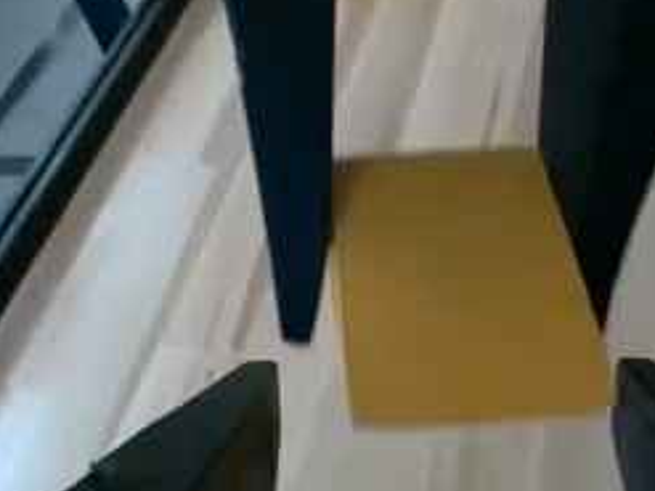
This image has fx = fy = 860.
Question: I need to know which is nearer the camera, point (62,38) or point (216,131).
Answer: point (216,131)

Question: I need to know which is nearer the camera, point (3,120) or point (78,402).
Answer: point (78,402)

Question: I need to know which is nearer the camera, point (200,465) or point (165,59).
Answer: point (200,465)

Question: What is the depth value of point (57,234), in inches? A rough figure will do. Just the number.
Answer: 18

Question: I need the actual distance from point (165,59) to point (216,131), not the on-screen one. Give it in inches. A rough figure will do. Just the number.
Answer: 4

Question: How long would a straight line from point (62,38) to point (57,234) be, in inches? A rough figure will do. Just the number.
Answer: 85

